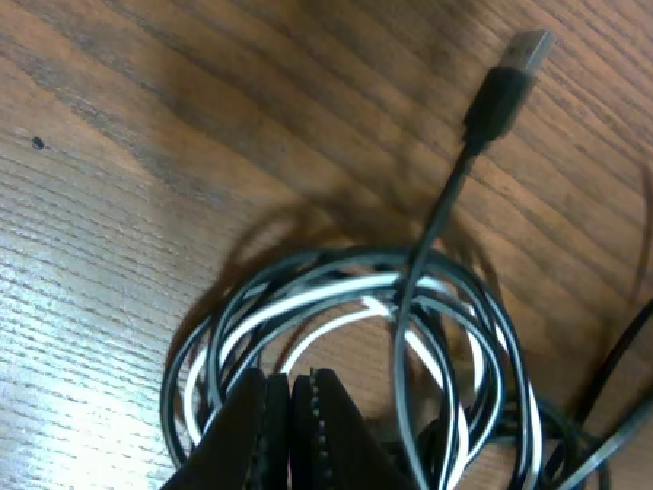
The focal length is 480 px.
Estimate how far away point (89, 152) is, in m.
0.140
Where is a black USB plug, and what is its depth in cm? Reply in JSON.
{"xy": [499, 96], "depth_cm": 17.1}
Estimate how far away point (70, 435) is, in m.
0.157
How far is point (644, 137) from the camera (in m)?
0.192
